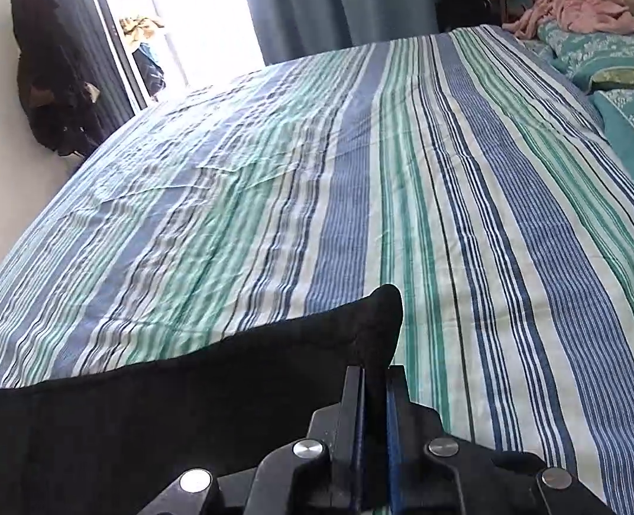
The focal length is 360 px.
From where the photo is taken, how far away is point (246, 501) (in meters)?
0.060

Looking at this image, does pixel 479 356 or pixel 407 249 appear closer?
pixel 479 356

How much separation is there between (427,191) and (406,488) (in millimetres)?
369

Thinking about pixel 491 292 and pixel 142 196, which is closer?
pixel 491 292

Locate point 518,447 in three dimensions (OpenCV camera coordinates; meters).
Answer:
(0.115, 0.111, 0.167)

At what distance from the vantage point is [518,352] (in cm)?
21.6

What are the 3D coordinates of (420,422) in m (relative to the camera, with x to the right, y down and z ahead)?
(0.025, 0.041, 0.082)

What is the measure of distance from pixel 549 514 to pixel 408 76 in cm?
83.8

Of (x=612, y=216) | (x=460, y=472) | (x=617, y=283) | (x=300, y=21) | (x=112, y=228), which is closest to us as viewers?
(x=460, y=472)

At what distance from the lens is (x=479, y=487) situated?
55mm

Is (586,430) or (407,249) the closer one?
(586,430)

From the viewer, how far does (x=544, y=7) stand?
72.6 cm

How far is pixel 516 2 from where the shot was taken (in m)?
1.252

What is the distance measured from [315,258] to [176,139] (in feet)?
2.198

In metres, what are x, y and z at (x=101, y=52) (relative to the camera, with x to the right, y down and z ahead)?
(-1.576, -1.447, 1.928)

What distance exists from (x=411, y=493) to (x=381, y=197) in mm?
371

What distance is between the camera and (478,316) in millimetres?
251

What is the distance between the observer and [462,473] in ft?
0.197

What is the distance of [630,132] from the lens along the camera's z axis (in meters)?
0.309

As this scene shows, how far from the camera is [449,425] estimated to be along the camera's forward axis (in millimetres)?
196

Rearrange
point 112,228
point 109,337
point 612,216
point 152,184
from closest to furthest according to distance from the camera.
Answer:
point 612,216 < point 109,337 < point 112,228 < point 152,184

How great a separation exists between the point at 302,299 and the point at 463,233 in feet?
0.536

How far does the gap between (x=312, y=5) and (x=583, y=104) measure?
1.764 m
